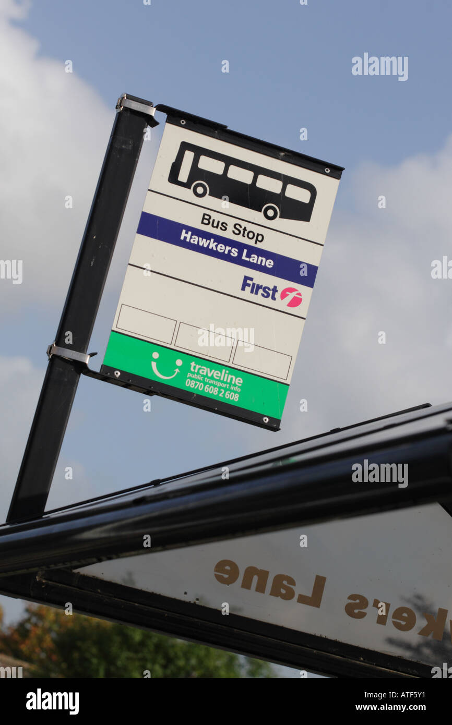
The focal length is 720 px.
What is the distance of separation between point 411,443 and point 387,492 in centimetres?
12

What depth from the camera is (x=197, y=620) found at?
453 cm

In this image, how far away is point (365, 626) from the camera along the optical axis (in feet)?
15.3

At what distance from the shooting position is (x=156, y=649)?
141ft

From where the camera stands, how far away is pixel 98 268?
6113mm

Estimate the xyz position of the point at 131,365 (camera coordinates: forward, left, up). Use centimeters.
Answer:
(657, 86, -3)

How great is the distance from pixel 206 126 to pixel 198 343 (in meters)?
2.04

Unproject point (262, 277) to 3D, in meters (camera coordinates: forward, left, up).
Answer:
(6.93, -0.35, 0.82)

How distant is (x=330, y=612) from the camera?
15.4 ft

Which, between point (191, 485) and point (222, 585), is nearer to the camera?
point (191, 485)

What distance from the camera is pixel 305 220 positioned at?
7.06 m

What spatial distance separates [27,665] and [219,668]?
1216 centimetres

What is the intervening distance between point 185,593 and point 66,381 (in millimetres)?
2188

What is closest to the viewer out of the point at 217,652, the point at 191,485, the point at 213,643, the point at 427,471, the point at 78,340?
the point at 427,471

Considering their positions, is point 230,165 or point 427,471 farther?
point 230,165

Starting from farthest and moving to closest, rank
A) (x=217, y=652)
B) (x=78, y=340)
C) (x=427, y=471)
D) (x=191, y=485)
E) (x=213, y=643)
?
(x=217, y=652) > (x=78, y=340) > (x=213, y=643) > (x=191, y=485) > (x=427, y=471)

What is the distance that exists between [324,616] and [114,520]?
2.59 metres

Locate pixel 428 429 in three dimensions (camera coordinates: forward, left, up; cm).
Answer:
(167, -47, -15)

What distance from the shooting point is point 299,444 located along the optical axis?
4.42 meters

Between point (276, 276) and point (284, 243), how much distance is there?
1.13 feet

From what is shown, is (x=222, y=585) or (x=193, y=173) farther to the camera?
(x=193, y=173)

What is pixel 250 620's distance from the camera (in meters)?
4.57

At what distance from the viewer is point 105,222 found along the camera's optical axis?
6184 millimetres
